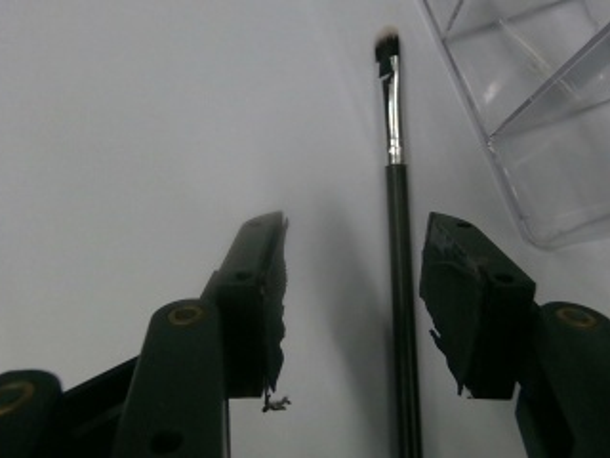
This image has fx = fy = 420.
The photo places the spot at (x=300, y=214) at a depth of 14.7 centimeters.
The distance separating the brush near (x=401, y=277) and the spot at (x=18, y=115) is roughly 15.4 centimeters.
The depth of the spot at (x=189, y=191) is 15.0 centimeters.
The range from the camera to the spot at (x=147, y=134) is 15.4 centimeters.
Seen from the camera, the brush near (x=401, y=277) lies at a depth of 13.8 centimeters.
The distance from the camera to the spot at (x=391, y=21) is 15.7 centimeters.
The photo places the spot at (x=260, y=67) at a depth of 15.6 centimeters.
